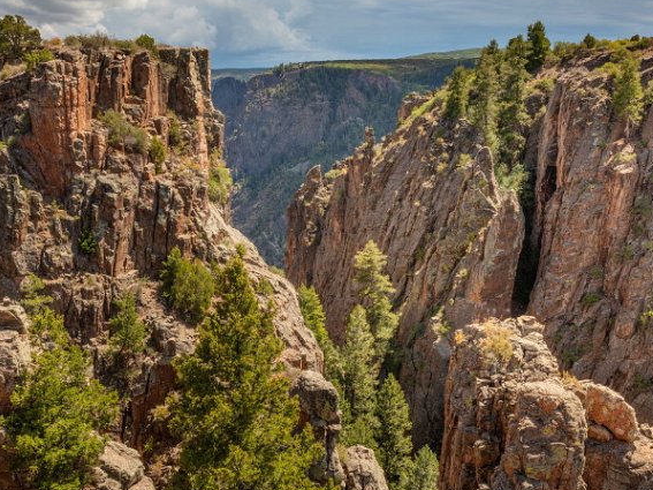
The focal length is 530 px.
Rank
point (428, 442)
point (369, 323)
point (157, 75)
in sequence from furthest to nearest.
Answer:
point (369, 323), point (428, 442), point (157, 75)

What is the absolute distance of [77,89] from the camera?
1480 inches

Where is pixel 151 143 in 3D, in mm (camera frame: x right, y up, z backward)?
(-13270, 7681, -40012)

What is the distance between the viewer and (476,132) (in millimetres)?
69779

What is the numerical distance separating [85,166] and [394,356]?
38.5m

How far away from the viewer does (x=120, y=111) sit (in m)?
40.5

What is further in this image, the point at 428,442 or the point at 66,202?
the point at 428,442

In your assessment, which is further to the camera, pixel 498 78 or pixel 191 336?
pixel 498 78

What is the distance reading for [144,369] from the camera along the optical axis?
3370 cm

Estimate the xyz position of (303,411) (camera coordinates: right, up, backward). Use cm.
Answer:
(-119, -854, -2729)

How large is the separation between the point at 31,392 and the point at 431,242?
5199 centimetres

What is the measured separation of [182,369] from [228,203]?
3465 centimetres

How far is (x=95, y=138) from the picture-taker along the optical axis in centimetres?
3787

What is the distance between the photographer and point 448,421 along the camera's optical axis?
27115mm

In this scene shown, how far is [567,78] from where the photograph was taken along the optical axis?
63552 mm

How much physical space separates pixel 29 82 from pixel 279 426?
33392 mm

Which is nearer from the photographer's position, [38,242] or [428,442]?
[38,242]

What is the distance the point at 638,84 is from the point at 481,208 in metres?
19.9

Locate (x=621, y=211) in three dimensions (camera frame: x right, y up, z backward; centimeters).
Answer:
(2819, 319, -5076)

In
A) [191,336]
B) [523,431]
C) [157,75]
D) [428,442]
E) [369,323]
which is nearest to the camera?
[523,431]

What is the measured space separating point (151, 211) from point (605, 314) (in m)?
41.0

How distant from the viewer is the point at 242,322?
2266 cm

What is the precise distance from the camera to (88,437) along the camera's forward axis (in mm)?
20662
